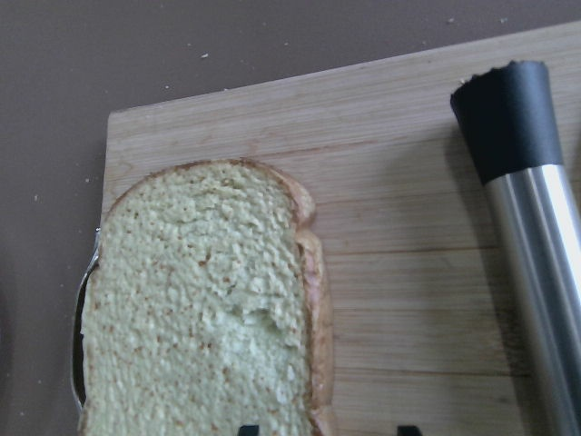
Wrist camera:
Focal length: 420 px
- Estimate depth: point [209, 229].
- about 179mm
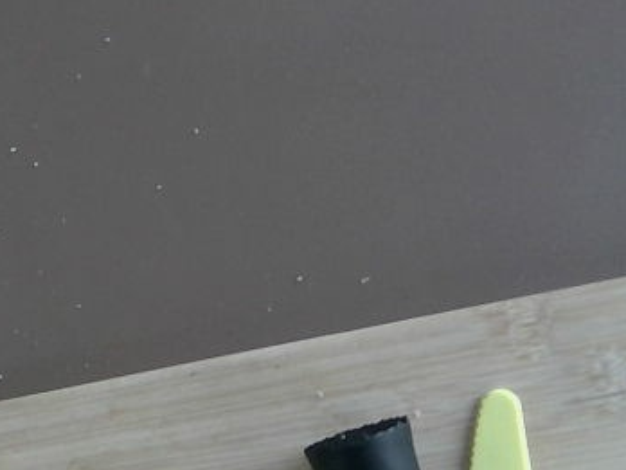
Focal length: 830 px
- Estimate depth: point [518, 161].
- about 286mm
